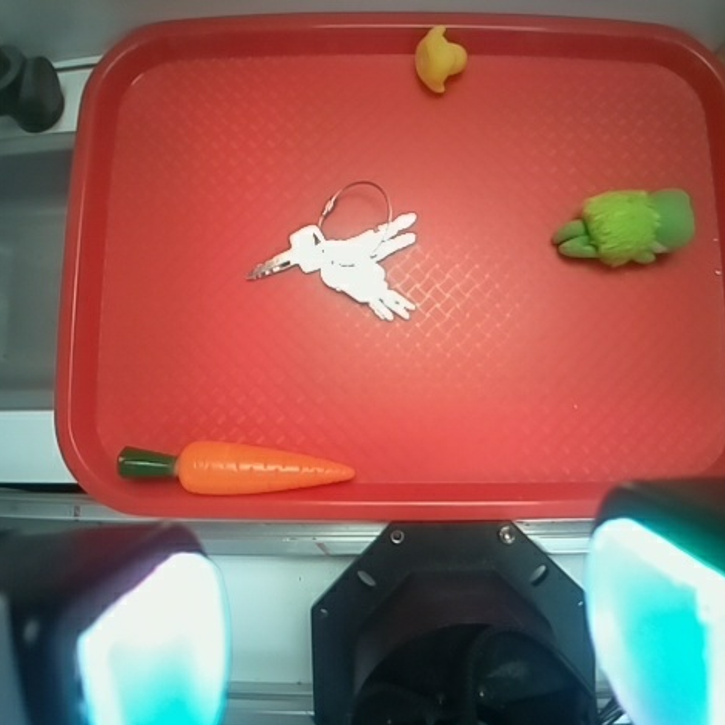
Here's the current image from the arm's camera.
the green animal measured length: 75 mm
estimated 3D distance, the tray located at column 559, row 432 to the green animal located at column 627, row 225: 122 mm
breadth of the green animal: 42 mm
